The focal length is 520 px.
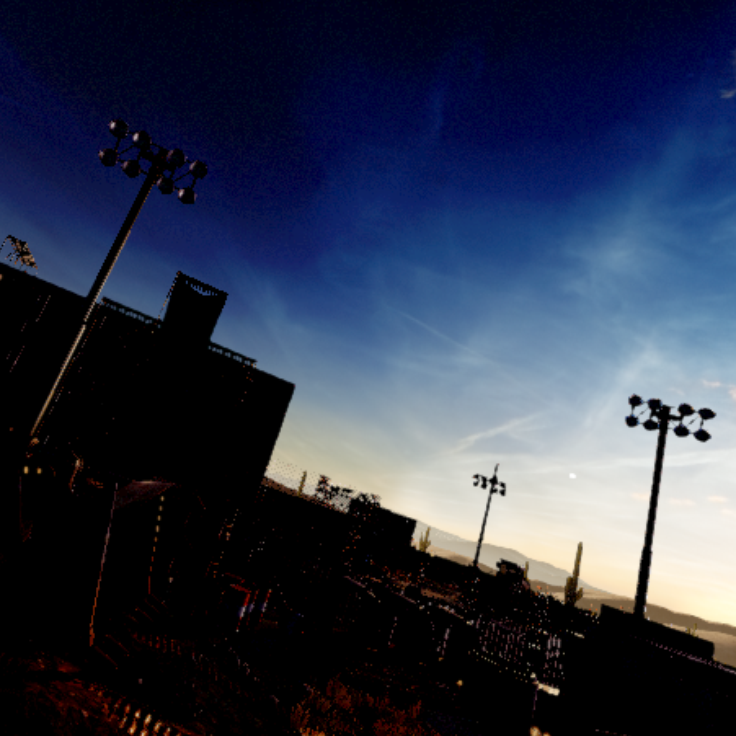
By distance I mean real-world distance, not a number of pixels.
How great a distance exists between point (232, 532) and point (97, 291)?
2468 cm

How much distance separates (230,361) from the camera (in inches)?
1588

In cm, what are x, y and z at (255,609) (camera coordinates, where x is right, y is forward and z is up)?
(-309, 1399, -631)

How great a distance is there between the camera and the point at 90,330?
1406 inches

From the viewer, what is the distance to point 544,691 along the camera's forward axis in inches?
668

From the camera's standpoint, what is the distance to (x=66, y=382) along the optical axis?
1370 inches

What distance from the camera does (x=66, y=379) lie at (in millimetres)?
34671

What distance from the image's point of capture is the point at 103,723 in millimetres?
6161

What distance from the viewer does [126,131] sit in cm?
1305

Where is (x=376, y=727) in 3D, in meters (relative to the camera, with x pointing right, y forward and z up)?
(0.05, 10.17, -6.57)

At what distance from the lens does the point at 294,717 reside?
29.0 feet

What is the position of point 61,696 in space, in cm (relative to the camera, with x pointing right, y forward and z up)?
(-383, 633, -402)

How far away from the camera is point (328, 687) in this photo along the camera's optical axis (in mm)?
10912
